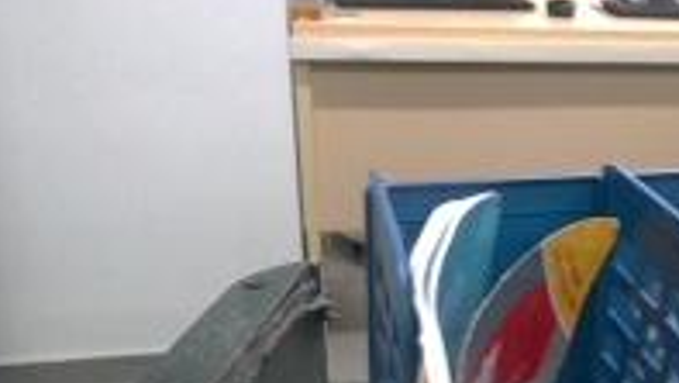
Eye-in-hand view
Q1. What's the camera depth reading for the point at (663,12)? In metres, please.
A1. 1.67

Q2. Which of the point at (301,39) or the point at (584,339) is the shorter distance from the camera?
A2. point at (584,339)

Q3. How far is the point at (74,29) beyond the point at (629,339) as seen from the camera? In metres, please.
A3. 1.22

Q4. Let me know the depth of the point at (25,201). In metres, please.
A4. 1.56

